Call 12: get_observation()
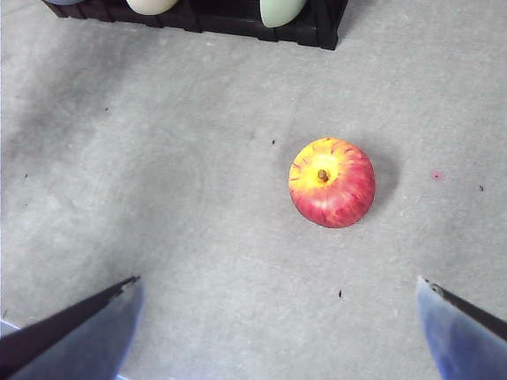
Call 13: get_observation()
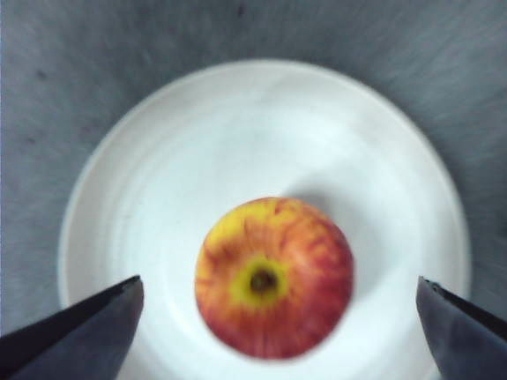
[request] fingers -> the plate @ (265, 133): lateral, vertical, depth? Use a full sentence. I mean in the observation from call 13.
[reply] The fingertips will meet the plate @ (265, 133) after a gripper-frame move of 1.3 cm to the left, 3.2 cm up and 10.7 cm forward.
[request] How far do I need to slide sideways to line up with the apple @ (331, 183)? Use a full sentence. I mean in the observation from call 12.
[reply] The arm's lateral step to align the jaws with the apple @ (331, 183) is 3.4 cm to the right.
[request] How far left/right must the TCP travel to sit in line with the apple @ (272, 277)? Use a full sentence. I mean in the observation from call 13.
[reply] Measured left/right from the fingertips, the apple @ (272, 277) sits 0.6 cm to the left.
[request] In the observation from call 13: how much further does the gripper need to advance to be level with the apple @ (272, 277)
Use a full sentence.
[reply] Measured along the approach axis, the fingertips are short of the apple @ (272, 277) by 1.9 cm.
